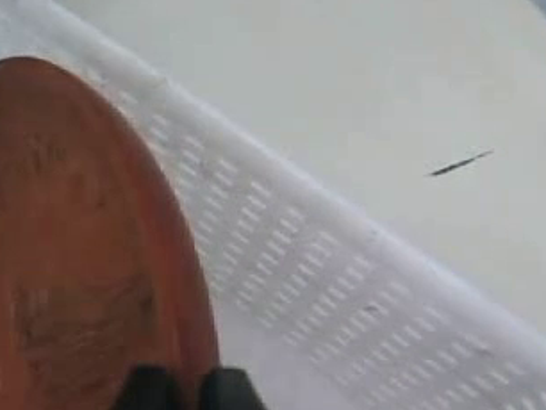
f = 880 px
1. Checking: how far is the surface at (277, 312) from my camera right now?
0.267 m
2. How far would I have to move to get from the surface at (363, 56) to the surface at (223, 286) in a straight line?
0.104 m
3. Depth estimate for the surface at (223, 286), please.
0.274 m
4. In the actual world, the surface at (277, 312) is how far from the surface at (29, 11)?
0.114 m
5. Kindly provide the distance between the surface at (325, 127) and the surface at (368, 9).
0.052 m
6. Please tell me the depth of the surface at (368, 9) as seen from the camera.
0.331 m
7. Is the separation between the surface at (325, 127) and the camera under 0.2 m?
no
